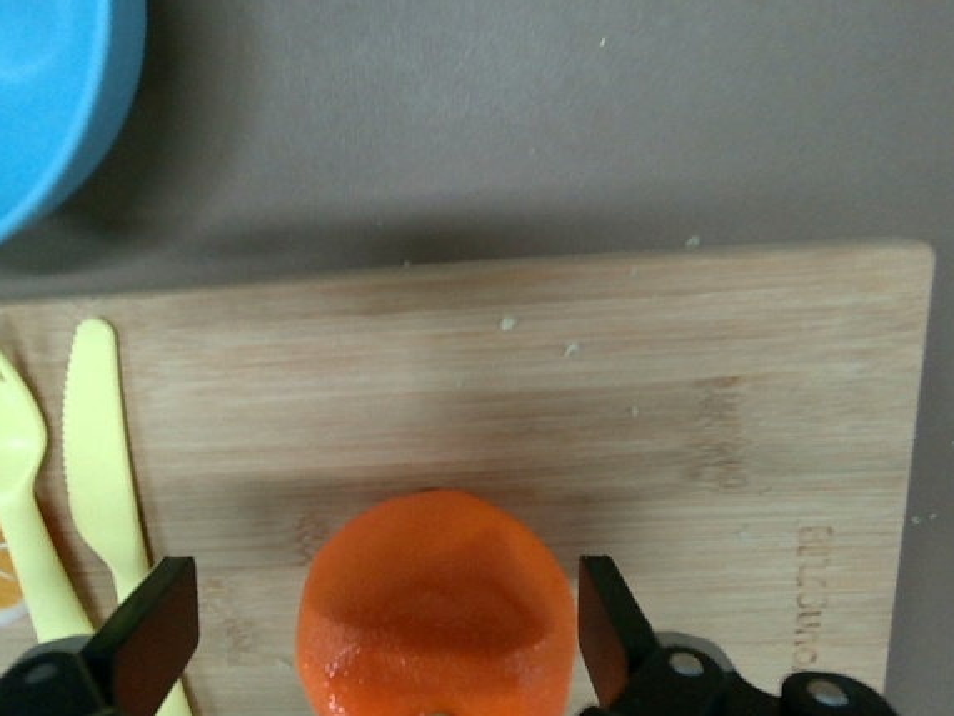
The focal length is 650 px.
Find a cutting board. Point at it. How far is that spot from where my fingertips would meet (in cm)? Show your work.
Where the fingertips would meet: at (390, 570), depth: about 16.4 cm
Cutting board: at (694, 418), depth: about 18.6 cm
Ahead = object depth - fingertip depth = 18.6 - 16.4 = 2.2 cm
Right of the fingertips: about 8.7 cm
Down from the fingertips: about -3.6 cm
Total distance = sqrt(ahead^2 + right^2 + down^2) = sqrt(2.2^2 + 8.7^2 + (-3.6)^2) = 9.7 cm
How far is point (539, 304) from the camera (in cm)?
18.0
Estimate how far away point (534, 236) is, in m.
0.19
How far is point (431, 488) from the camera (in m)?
0.20
